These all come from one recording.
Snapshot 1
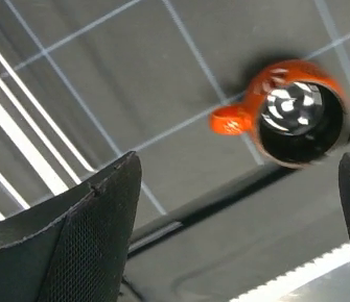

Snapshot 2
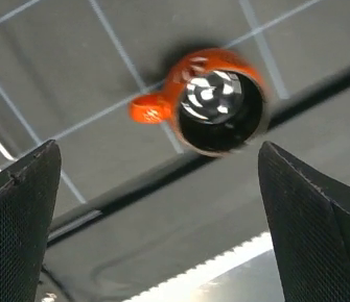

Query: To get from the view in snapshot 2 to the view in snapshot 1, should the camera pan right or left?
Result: left
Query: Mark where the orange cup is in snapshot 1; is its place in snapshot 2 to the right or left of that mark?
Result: left
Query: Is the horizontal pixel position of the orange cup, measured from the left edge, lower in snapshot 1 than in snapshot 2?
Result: no
